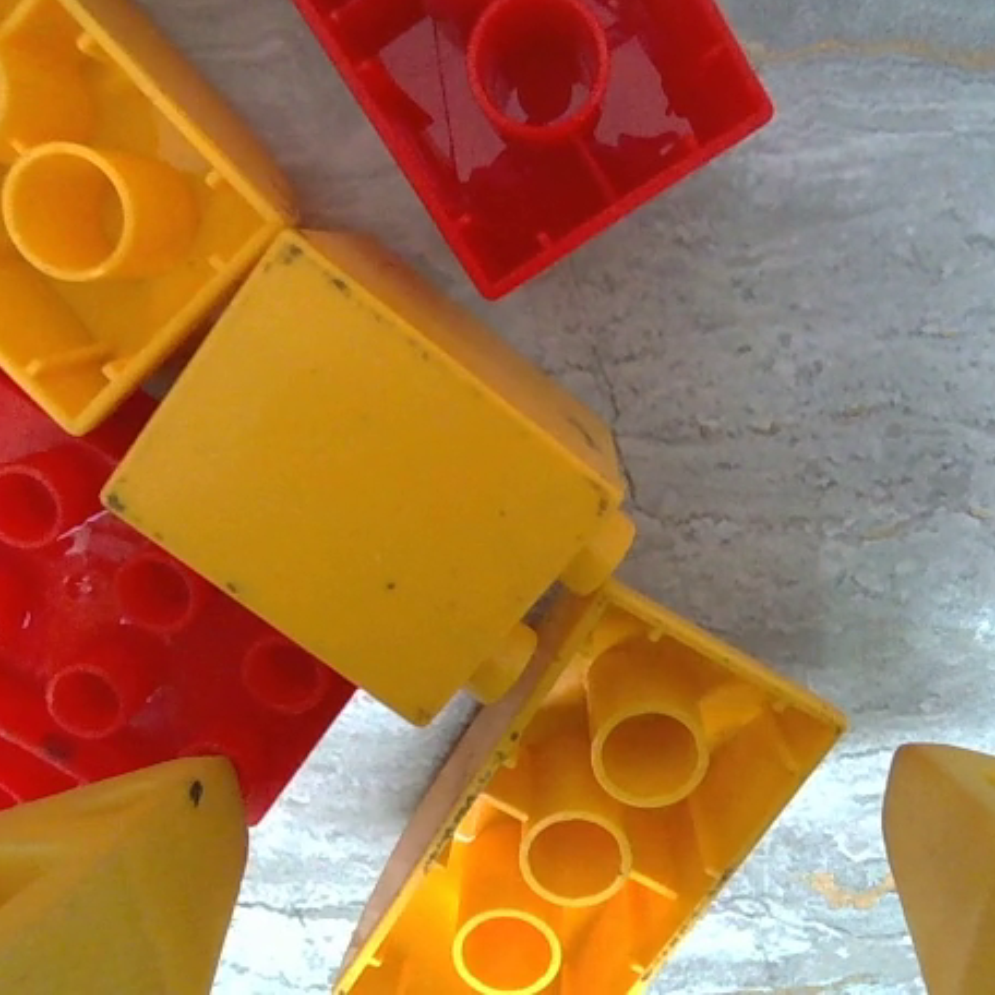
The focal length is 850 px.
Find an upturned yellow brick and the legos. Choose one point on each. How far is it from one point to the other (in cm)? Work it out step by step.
Upturned yellow brick: pixel (609, 788), depth ≈ 9.6 cm
Legos: pixel (369, 472), depth ≈ 7.8 cm
Difference in the image plane ≈ 4.2 cm
Depth difference = 9.6 − 7.8 = 1.8 cm
Distance = √(difference in the image plane² + depth difference²) = √(4.2² + 1.8²) = 4.6 cm
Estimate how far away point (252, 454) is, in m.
0.078
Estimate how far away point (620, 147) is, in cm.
9.8
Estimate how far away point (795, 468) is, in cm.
10.9
